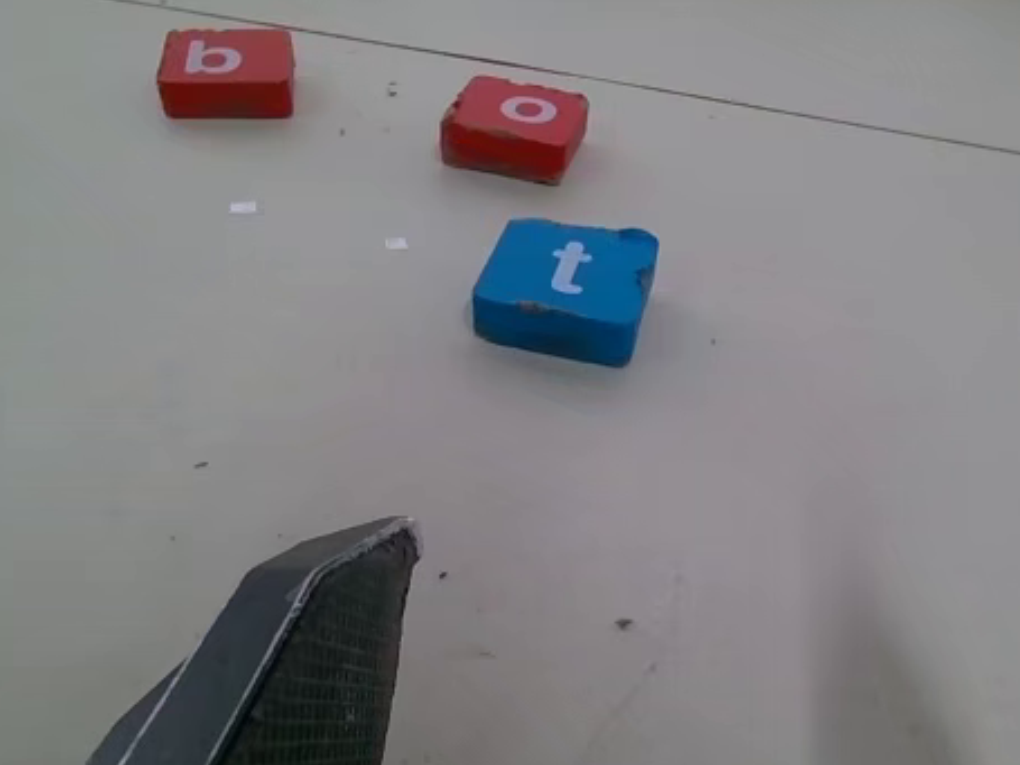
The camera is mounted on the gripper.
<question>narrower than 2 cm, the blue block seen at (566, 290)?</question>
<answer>no</answer>
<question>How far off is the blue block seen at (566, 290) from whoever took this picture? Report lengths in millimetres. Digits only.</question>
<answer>161</answer>
